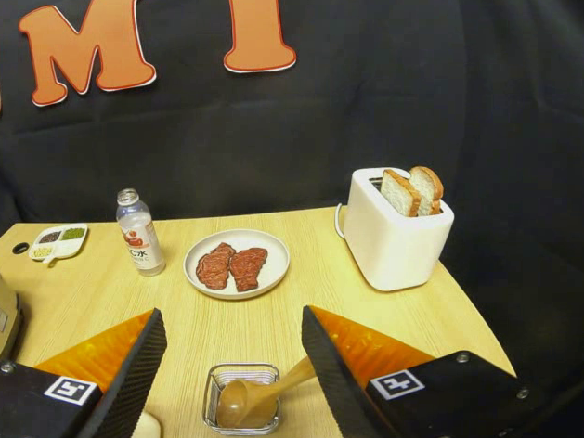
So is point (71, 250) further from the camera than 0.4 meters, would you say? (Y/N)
Y
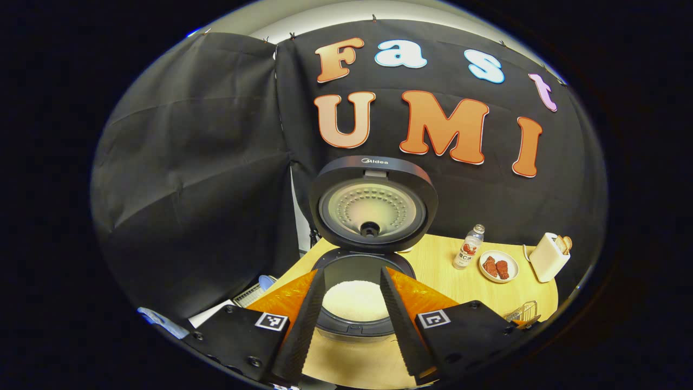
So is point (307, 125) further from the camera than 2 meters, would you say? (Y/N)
N
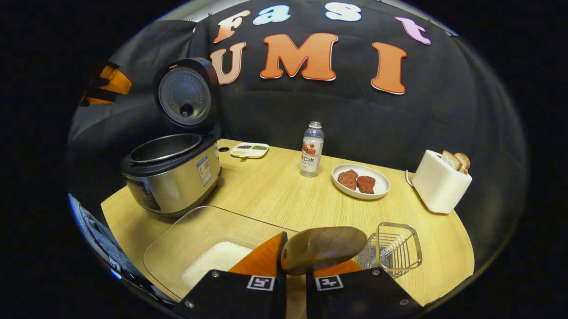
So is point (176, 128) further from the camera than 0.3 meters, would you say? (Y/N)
Y
